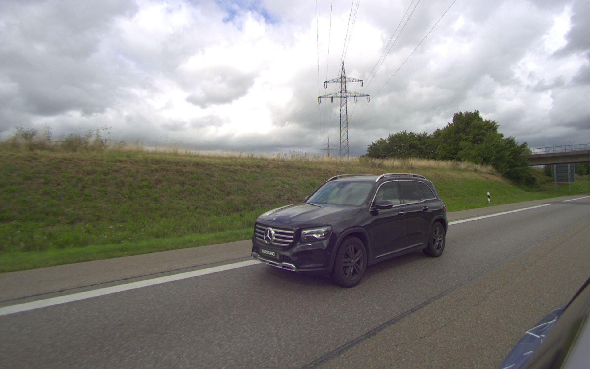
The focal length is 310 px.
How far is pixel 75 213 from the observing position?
858 cm

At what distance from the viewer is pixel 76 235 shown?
770cm

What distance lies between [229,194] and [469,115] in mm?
53385

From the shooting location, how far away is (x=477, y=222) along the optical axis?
1143 centimetres

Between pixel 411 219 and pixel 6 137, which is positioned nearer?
pixel 411 219

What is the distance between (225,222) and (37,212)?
506 cm

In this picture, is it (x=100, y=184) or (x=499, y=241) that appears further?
(x=100, y=184)

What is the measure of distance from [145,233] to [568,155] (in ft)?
214

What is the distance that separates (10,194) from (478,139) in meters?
56.2

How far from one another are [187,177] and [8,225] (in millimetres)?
5525

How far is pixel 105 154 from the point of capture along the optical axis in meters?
11.1

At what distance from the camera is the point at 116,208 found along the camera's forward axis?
30.9 ft

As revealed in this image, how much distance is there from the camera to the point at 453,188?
26.3m

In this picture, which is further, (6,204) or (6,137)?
(6,137)

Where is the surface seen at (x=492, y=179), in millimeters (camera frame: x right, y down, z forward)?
(23604, -203, 35704)

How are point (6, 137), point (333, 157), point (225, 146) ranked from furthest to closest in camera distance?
point (333, 157) > point (225, 146) > point (6, 137)

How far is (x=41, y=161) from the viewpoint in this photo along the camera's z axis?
30.9 feet

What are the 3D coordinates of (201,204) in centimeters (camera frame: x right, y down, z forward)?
(-330, 81, 1119)

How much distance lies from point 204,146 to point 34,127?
246 inches

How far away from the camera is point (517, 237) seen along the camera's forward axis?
8.34 meters

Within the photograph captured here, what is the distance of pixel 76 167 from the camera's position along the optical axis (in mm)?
9903

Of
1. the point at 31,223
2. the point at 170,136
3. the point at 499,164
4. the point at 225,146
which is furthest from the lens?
the point at 499,164

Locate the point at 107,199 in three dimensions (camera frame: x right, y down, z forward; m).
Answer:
(-5.75, 0.56, 9.56)
